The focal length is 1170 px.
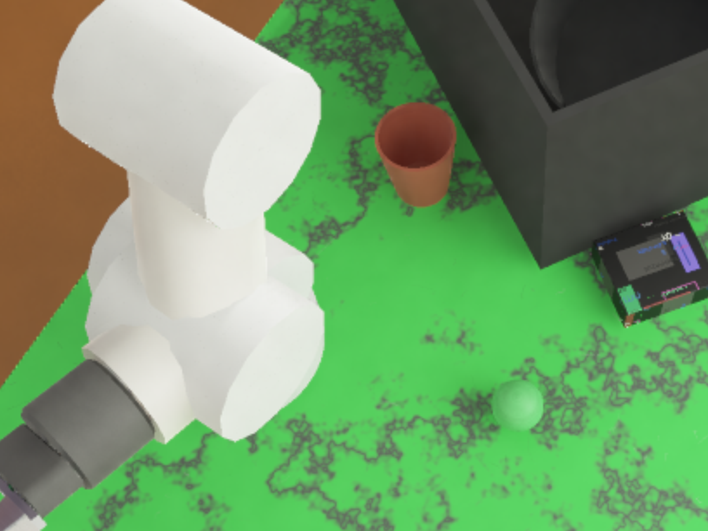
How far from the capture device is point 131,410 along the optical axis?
2.477 ft

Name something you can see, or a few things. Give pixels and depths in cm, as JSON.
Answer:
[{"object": "ball", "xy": [517, 405], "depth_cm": 87.1}, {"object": "box", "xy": [655, 268], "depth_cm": 91.7}, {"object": "cup", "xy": [417, 148], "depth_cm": 99.9}]

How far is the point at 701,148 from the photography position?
0.885 metres

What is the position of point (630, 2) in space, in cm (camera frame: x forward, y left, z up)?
(99.5, -24.0, 22.9)

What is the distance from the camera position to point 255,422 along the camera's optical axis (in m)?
0.810

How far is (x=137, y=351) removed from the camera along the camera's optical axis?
0.759 metres

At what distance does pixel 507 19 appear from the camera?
107.1 cm

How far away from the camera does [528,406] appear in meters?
0.871

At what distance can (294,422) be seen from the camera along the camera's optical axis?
929 millimetres

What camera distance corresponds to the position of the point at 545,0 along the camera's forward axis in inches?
37.02
